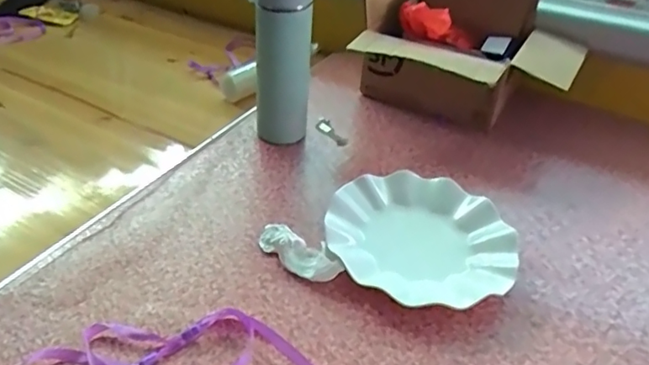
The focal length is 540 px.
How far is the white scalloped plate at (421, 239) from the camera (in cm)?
55.5
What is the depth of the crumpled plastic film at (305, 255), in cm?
53.8
